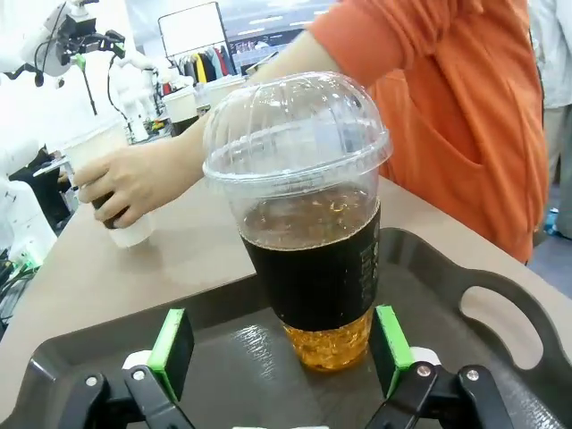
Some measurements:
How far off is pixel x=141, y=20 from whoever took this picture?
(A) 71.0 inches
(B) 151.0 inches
B
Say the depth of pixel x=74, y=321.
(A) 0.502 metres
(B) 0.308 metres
B
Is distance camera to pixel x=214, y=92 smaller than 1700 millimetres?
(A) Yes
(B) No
A
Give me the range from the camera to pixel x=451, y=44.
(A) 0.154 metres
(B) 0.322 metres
B
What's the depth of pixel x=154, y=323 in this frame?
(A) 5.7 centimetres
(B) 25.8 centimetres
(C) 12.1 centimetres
B
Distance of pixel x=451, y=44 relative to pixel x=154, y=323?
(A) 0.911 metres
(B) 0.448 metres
B
